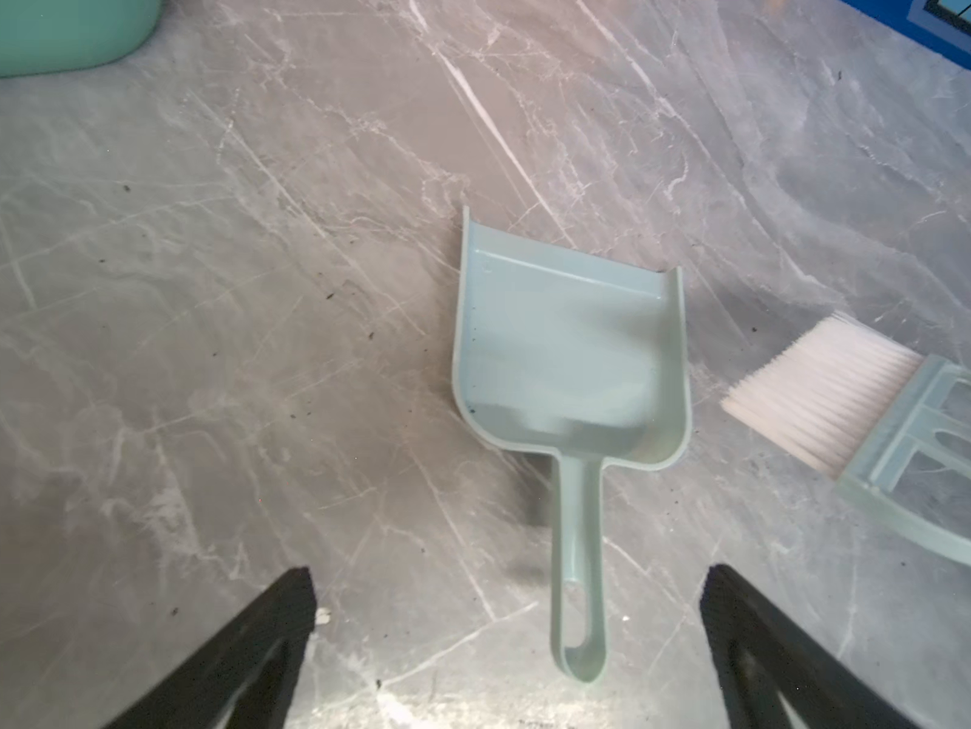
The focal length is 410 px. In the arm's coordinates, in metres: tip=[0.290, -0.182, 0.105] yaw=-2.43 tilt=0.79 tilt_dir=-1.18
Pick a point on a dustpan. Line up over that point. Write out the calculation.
Dustpan: at (566, 353)
Where the gripper would land: (441, 539)
Offset right in the image ≈ 0.062 m
Offset up in the image ≈ 0.084 m
Image right, in the arm's axes = (cos(yaw), sin(yaw)) = (cos(-2.43), sin(-2.43)) = (-0.757, -0.653)
Image up, in the arm's axes = (-sin(yaw), cos(yaw)) = (0.653, -0.757)
Move = offset right · image right + offset up · image up = 0.062 · (-0.757, -0.653) + 0.084 · (0.653, -0.757) = (0.008, -0.104) m
Goal = tip + move = (0.290, -0.182) + (0.008, -0.104) = (0.298, -0.286) m
Length of the move = √(0.008² + (-0.104)²) = 0.104 m
Lined up before the move (within 0.02 m)? 0.104 ≥ 0.02, so no
